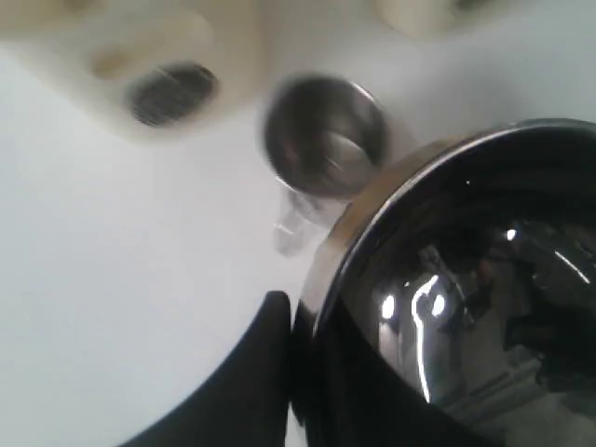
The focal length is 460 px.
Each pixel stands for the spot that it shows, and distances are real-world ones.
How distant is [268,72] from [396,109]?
0.11 meters

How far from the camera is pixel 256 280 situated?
34.7cm

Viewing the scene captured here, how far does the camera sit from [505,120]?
1.205 ft

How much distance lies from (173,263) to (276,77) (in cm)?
17.0

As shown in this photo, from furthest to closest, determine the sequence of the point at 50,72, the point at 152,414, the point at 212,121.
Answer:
the point at 212,121, the point at 152,414, the point at 50,72

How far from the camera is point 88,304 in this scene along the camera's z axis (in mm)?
357

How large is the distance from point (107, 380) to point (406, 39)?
359mm

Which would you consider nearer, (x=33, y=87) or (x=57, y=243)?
(x=57, y=243)

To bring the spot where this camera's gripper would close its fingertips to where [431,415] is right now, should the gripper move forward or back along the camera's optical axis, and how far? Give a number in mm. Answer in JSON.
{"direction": "back", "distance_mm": 53}

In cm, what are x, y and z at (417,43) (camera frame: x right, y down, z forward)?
(10.1, -13.3, 38.5)

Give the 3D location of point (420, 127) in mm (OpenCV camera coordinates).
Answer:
(101, -62, 372)

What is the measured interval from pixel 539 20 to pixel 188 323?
0.38 metres

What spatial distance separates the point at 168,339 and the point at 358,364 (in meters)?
0.29

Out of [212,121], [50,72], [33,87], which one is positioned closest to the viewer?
[50,72]

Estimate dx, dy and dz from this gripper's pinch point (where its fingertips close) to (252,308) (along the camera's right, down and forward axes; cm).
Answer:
(-3.4, 4.7, 22.1)

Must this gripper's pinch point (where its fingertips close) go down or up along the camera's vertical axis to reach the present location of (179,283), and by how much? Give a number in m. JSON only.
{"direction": "down", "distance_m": 0.030}

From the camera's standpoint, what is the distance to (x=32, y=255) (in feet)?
1.23

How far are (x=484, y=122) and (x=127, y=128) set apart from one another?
0.28 m

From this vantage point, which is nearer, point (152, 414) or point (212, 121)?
point (152, 414)

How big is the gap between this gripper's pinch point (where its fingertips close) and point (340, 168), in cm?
23.1

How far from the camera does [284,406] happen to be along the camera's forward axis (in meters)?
0.07

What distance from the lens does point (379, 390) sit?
7.4 centimetres

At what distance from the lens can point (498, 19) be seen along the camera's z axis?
0.38m

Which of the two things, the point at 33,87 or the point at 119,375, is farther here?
the point at 33,87

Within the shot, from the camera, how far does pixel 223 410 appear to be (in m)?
0.07

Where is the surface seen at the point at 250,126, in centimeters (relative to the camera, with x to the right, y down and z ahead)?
(-3.9, -6.5, 38.9)

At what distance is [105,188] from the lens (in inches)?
15.19
